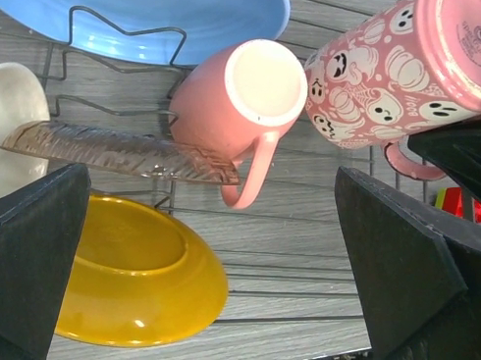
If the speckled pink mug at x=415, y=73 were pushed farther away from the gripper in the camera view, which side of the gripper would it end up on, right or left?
right
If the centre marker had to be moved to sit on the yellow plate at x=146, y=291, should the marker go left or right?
left
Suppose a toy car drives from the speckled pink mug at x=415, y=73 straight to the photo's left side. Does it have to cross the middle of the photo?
yes
